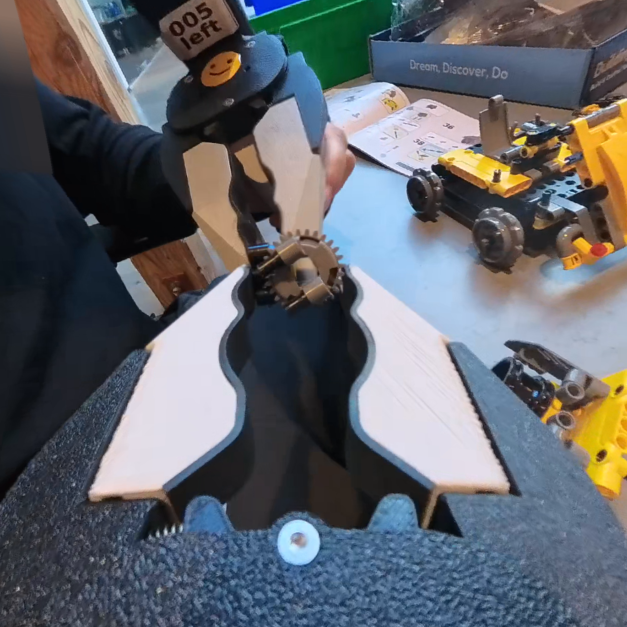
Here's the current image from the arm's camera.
Question: What's the camera depth reading for point column 208, row 475? Round it. Answer in a sentence.
Answer: The camera sees point column 208, row 475 at a depth of 7 centimetres.

Question: Now find how far point column 302, row 349 is from point column 402, row 232. Round it. Answer in a sentence.
Answer: Point column 402, row 232 and point column 302, row 349 sit about 13 centimetres from each other.

Question: Estimate the distance from the camera to point column 605, row 64. Round it. Answer in a sentence.
Answer: The camera sees point column 605, row 64 at a depth of 36 centimetres.

